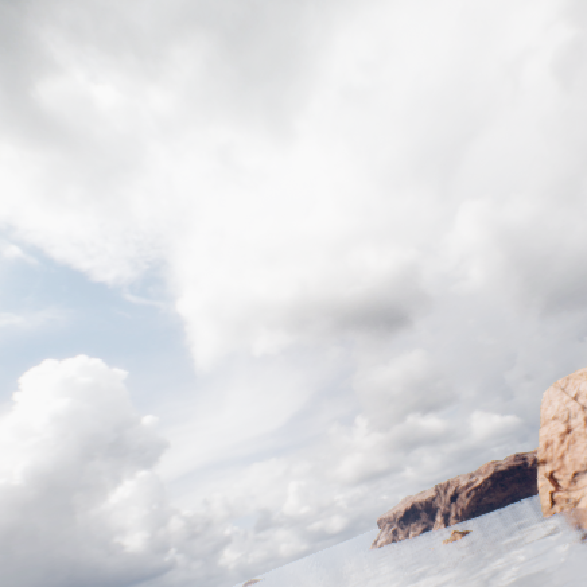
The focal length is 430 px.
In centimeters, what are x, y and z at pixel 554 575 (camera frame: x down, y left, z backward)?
(3283, -3046, -4275)

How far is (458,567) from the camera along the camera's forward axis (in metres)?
67.8

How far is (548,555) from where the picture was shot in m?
52.0

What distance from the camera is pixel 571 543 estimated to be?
53.2m

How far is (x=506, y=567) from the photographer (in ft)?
180

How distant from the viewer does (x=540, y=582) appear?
139ft

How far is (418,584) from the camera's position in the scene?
6740 cm

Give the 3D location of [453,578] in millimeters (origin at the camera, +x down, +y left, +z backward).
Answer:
(46450, -26193, -61811)

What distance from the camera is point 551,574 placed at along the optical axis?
4358 centimetres

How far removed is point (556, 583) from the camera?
3988 centimetres

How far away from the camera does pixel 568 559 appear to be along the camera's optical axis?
4625 cm
